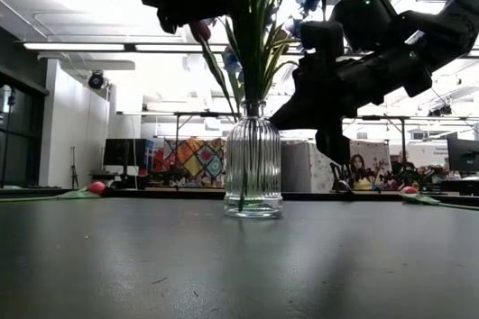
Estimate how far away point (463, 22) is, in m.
0.342
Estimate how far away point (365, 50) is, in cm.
38.4
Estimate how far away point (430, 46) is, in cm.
35.9
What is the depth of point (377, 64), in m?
0.351
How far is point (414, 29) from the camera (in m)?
0.357
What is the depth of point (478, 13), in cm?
36.2
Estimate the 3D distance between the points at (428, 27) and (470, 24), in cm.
4.9
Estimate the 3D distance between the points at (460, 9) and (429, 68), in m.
0.071
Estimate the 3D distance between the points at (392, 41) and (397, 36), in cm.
0.9
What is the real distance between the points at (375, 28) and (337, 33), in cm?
10.5
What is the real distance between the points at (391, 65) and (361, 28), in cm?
6.1
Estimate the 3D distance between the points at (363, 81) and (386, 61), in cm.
4.1
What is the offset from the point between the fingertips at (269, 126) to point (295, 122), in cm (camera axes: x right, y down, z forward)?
3.0, -0.5, -0.4
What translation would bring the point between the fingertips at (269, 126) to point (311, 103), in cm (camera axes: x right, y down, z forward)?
4.5, -2.4, -2.1
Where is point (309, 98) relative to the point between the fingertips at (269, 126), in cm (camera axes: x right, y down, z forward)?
4.5, -3.1, -1.4
